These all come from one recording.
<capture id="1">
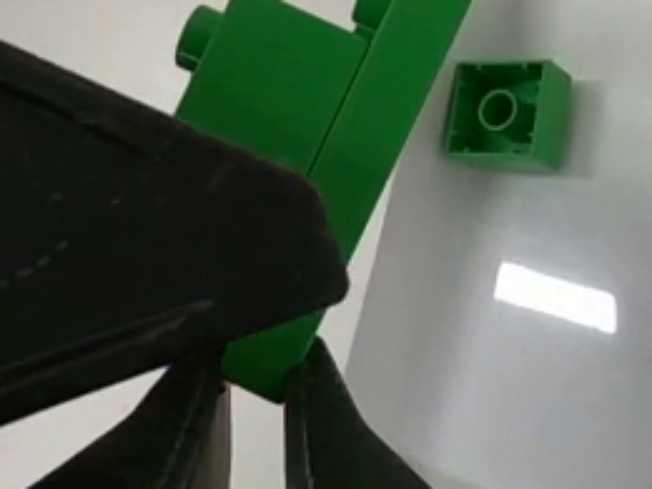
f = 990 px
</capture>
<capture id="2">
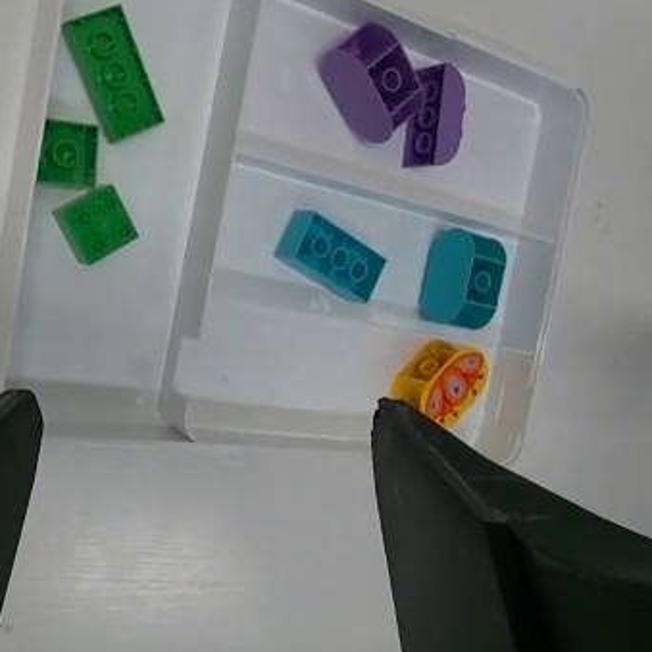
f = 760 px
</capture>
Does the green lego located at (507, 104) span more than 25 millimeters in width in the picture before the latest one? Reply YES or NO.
YES

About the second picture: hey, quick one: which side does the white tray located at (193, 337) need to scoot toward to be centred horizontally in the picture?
right

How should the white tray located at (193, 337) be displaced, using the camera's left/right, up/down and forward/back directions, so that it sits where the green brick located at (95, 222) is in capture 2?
49 millimeters to the left; 60 millimeters up; 41 millimeters back

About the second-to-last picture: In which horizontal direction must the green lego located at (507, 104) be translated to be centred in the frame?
left

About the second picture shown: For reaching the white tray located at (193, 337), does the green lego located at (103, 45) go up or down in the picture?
down

